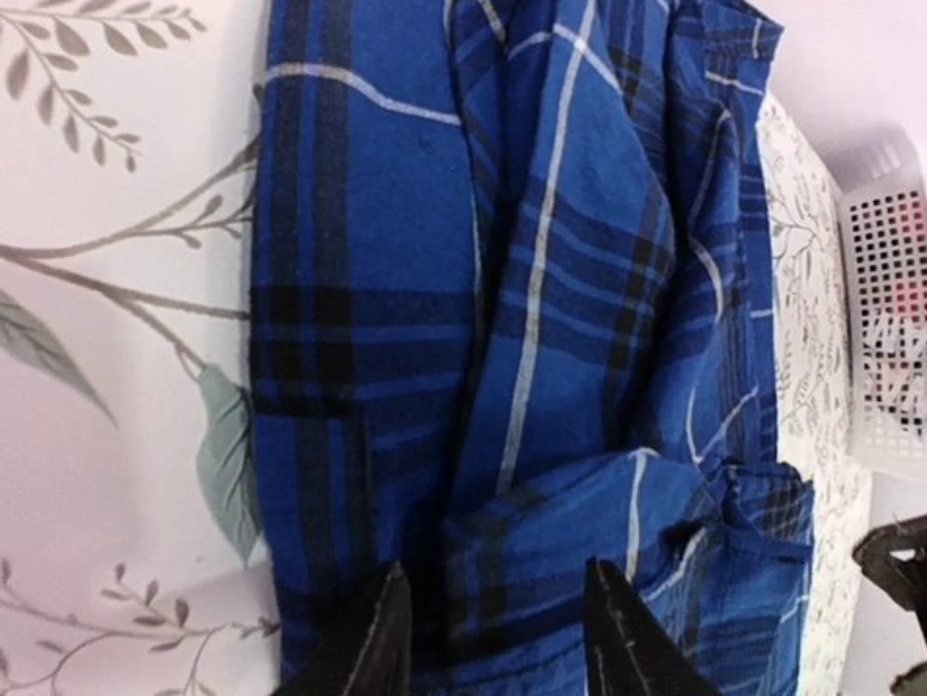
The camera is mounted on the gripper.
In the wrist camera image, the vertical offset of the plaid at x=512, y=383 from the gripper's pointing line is 0.022 meters up.
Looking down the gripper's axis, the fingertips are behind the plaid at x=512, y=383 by 0.038 meters.
